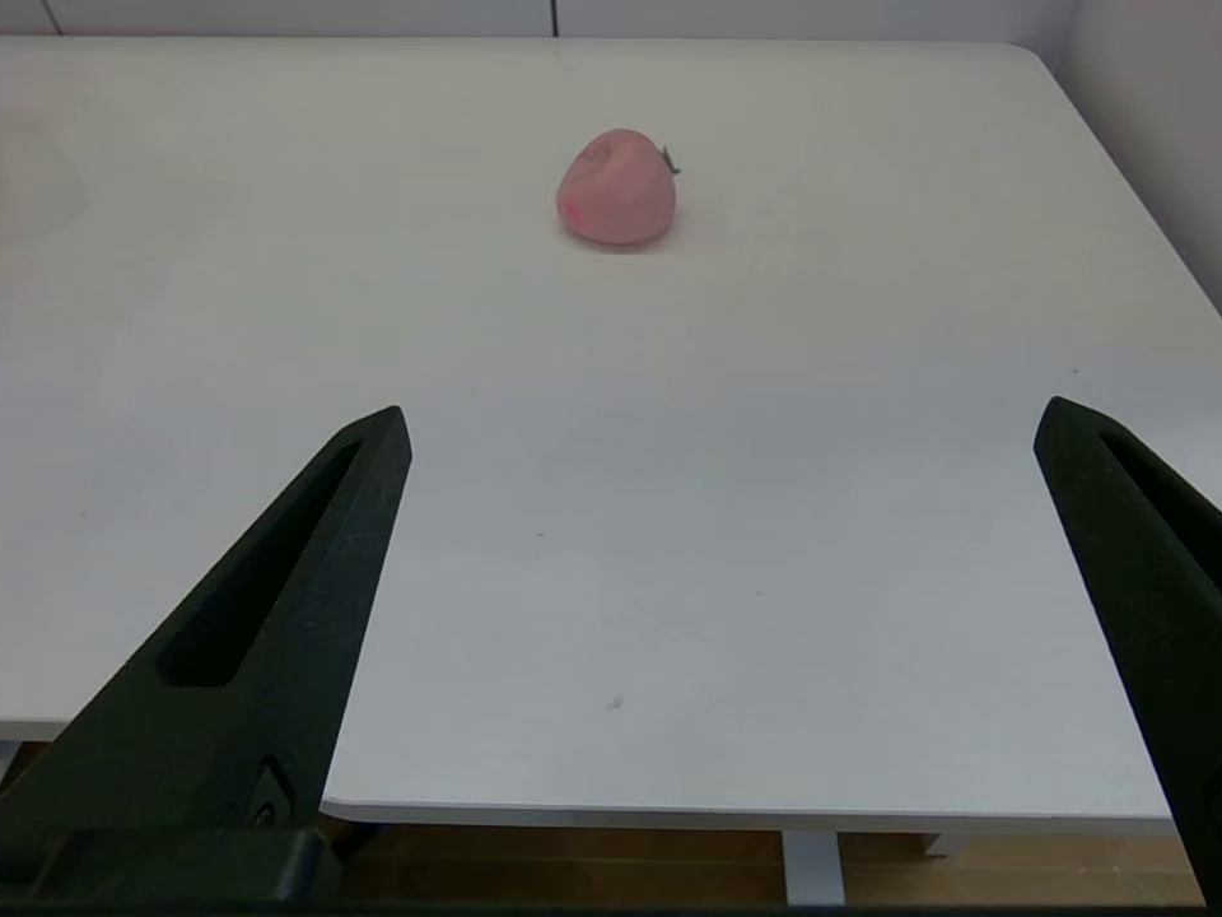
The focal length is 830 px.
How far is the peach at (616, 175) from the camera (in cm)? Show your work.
True span ≈ 6.0 cm
Edges: (616, 129), (616, 247)
Apparent span = 247 − 129 = 118 px
Depth = focal length × true span / apparent span = 830 × 6.0 / 118 = 42.2 cm
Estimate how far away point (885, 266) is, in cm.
40.6
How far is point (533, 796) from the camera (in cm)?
23.3
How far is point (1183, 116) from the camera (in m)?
0.451
